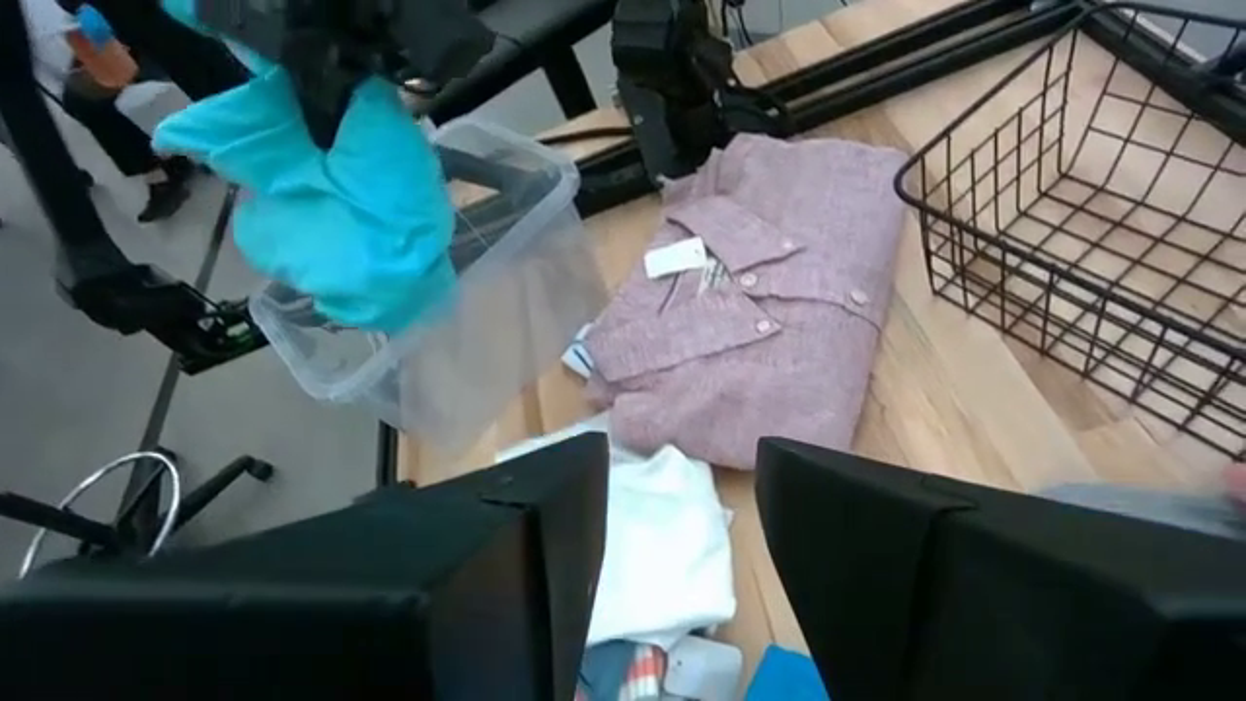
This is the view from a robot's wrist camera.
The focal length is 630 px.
<question>For the turquoise cloth seen at (343, 215) to reach the dusty pink shirt seen at (732, 353), which vertical direction in the image does it need to move?
A. up
B. down</question>
<answer>B</answer>
<question>Which way must the turquoise cloth seen at (343, 215) move to reach the dusty pink shirt seen at (732, 353), left or right?
A. right
B. left</question>
<answer>A</answer>
<question>Is the width of the dusty pink shirt seen at (732, 353) small enough for fingers that open to 300 mm?
A. Yes
B. No</question>
<answer>A</answer>
<question>To end up at the turquoise cloth seen at (343, 215), should the paper tag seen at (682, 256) be nudged left or right?
A. right
B. left</question>
<answer>B</answer>
